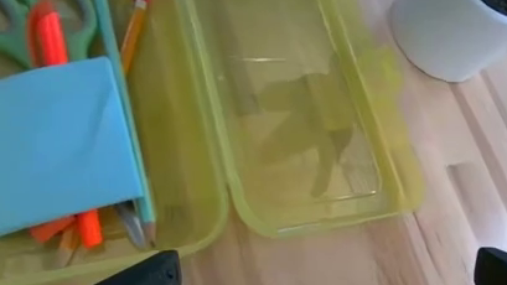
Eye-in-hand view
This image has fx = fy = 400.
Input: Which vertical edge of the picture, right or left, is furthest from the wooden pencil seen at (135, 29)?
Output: Right.
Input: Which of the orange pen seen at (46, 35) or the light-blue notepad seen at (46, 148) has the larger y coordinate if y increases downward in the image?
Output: The light-blue notepad.
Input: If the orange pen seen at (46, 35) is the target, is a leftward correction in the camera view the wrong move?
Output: No.
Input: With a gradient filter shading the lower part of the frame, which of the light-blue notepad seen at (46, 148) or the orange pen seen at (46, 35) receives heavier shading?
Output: The light-blue notepad.
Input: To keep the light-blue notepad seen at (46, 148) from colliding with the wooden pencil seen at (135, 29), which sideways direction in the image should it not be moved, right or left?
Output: Right.
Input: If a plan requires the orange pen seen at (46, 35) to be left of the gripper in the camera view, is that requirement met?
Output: Yes.
